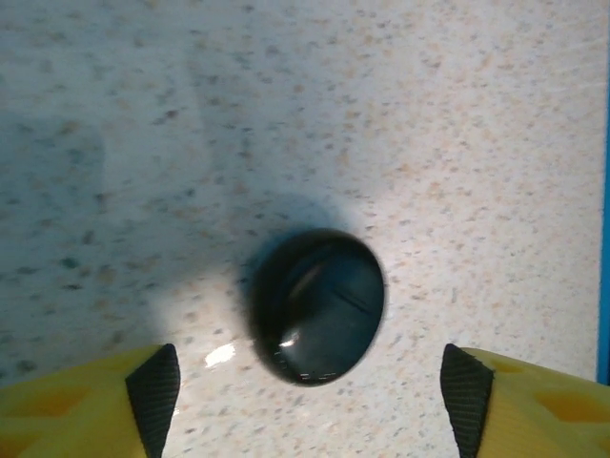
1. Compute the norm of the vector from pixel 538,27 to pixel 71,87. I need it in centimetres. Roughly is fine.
22 centimetres
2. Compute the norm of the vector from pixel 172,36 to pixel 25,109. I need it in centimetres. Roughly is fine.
4 centimetres
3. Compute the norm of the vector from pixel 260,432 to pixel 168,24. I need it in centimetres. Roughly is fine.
12 centimetres
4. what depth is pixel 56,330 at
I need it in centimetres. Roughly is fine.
9 centimetres
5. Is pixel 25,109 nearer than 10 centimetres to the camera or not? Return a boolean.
true
